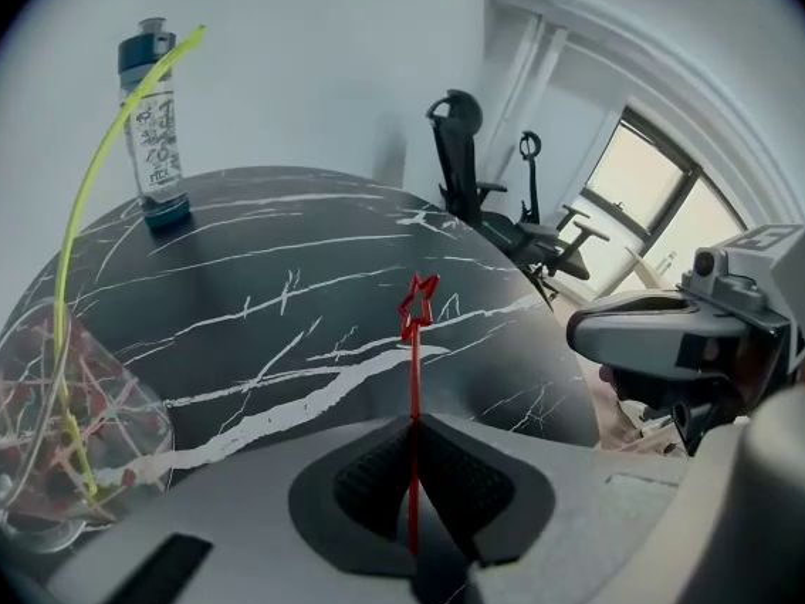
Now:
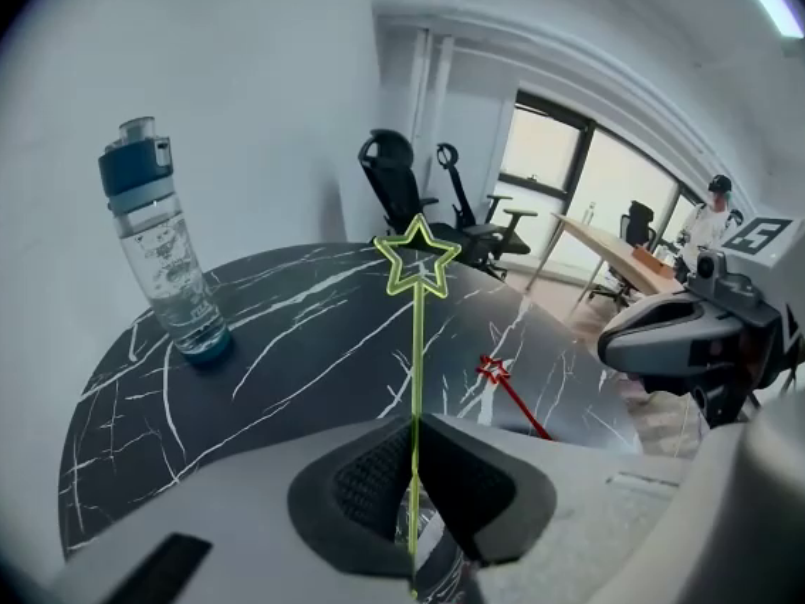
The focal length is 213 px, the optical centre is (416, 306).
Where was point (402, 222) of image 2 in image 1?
[458, 198]
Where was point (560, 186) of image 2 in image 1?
[645, 225]
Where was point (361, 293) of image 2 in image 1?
[323, 213]
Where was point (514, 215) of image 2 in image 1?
[583, 231]
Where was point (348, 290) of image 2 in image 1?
[314, 208]
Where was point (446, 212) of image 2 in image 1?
[512, 206]
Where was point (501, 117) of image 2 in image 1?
[602, 128]
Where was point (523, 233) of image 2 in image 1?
[587, 257]
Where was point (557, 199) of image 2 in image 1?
[638, 238]
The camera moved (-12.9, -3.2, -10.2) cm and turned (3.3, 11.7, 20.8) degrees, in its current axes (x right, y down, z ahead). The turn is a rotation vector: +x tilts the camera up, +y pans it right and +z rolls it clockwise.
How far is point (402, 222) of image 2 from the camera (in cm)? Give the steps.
In image 1: (458, 198)
Lens distortion: too large to triangulate
Depth ≈ 110.3 cm
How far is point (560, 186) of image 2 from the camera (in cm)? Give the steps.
In image 1: (645, 225)
Lens distortion: too large to triangulate
Depth ≈ 197.8 cm
